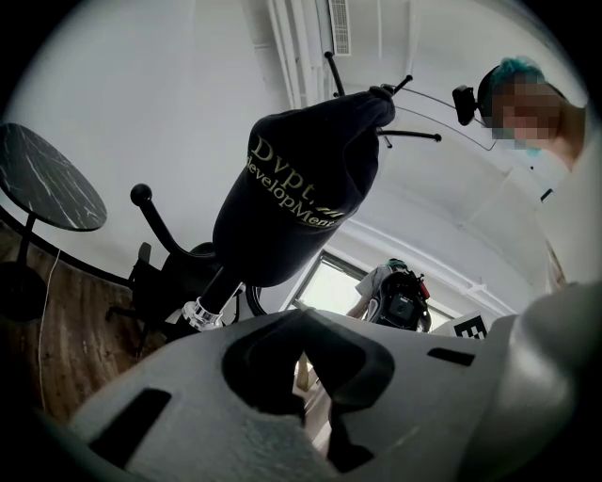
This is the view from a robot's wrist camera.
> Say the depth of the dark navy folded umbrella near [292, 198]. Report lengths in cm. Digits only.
9.3
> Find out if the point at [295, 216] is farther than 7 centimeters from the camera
Yes.
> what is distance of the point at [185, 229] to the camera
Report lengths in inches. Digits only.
49.1
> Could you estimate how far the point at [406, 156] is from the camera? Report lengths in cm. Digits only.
159.6
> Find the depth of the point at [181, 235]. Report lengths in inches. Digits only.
48.1
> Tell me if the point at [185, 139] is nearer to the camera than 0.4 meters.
No.
